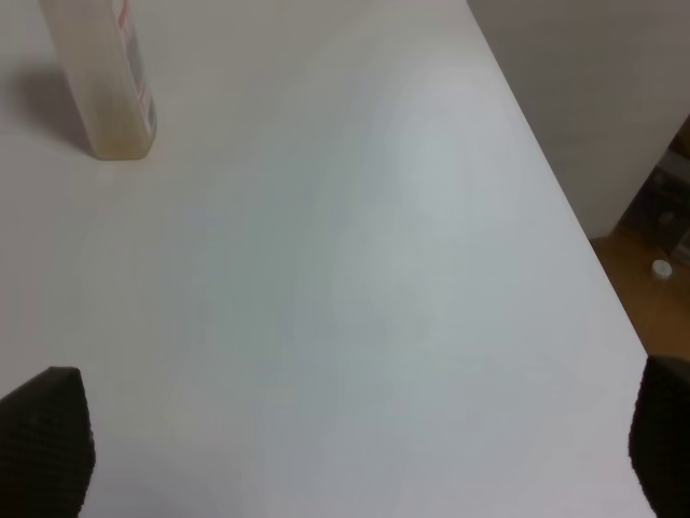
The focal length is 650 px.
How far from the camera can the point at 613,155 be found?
1.288 m

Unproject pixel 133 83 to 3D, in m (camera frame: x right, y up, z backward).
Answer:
(-0.139, 0.119, -0.436)

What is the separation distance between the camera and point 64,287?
399mm

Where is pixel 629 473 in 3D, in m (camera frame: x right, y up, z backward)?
(0.151, -0.111, -0.346)

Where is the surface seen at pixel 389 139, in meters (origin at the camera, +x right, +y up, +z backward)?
(0.037, 0.097, -0.510)

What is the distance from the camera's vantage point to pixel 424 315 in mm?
402

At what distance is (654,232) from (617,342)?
54.06 inches

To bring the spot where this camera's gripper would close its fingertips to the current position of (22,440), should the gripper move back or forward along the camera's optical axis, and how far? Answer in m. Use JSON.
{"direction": "back", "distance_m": 0.025}

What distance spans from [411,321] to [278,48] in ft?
1.004

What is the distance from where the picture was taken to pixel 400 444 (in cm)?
34.6

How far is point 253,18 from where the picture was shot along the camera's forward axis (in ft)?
1.986

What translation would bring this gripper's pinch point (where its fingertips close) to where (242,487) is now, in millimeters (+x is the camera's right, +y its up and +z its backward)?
(-55, -81, -207)

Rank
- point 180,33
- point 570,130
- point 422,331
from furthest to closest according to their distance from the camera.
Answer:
point 570,130, point 180,33, point 422,331

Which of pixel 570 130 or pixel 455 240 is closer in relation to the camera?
pixel 455 240

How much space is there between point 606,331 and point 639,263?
1299 millimetres

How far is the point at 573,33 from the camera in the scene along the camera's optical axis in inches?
39.84

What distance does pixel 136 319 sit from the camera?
38.7 cm

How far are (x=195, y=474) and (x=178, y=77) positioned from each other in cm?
34.3

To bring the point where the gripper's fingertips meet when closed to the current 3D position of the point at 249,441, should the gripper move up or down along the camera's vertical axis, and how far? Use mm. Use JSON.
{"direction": "down", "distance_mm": 63}

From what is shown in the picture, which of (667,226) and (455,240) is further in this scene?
(667,226)

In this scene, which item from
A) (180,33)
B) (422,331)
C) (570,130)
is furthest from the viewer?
(570,130)

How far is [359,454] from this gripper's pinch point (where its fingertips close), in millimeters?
232

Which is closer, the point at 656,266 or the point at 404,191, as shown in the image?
the point at 404,191

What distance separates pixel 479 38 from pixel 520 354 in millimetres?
342

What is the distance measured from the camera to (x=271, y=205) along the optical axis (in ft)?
1.495

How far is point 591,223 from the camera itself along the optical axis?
1.471 metres

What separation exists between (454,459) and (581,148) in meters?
1.036
